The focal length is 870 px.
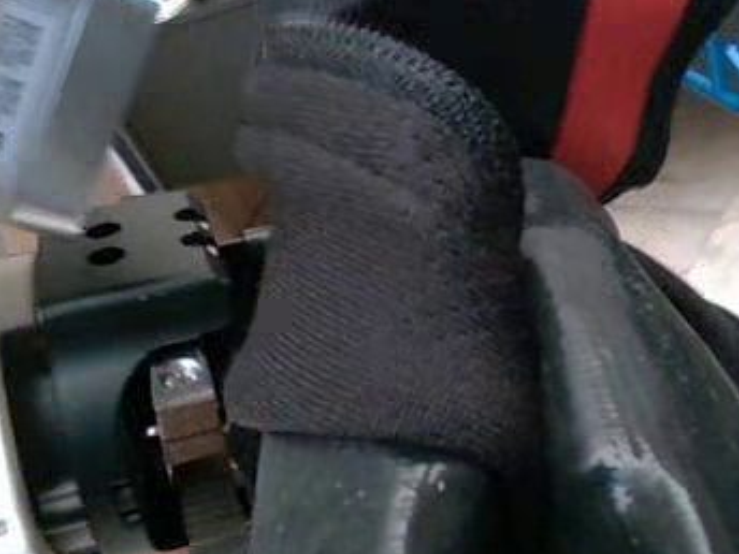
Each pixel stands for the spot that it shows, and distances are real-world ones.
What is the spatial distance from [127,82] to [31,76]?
12 millimetres

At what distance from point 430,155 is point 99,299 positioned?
7.8 centimetres

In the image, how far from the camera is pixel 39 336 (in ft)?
0.411

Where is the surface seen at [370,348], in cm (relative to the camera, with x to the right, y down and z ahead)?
(0.0, 0.5, 6.1)

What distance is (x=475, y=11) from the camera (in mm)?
83

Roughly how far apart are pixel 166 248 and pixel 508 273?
87 millimetres

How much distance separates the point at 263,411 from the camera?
0.209 feet

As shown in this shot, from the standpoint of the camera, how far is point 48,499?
127 millimetres

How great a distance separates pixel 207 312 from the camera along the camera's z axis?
0.424 ft

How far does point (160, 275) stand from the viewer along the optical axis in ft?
0.429

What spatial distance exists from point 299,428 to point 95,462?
0.075 meters

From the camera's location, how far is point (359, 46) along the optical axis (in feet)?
0.212

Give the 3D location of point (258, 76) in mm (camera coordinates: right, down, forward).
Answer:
(-9, -17, 71)

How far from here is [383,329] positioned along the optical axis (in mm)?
61

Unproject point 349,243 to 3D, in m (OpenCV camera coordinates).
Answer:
(-0.002, -0.003, 0.064)

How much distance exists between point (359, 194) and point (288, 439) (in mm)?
19

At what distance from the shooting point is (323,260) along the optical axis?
0.065 meters

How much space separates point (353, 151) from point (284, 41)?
0.45 inches
